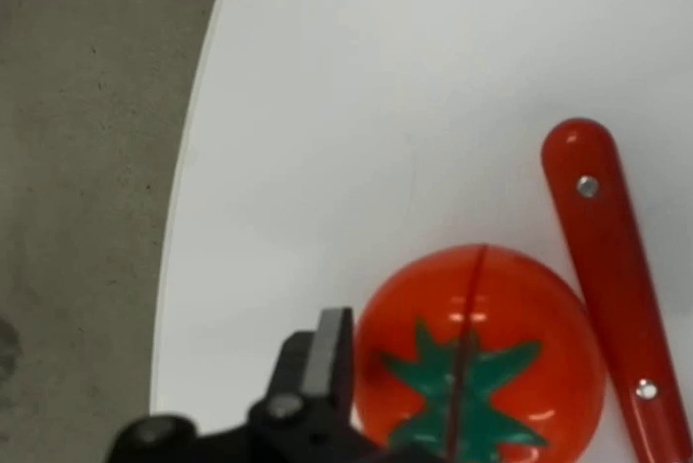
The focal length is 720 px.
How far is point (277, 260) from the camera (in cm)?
21.6
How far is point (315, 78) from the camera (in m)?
0.204
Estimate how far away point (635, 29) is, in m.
0.174
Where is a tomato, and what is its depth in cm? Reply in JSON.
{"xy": [478, 359], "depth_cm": 16.1}
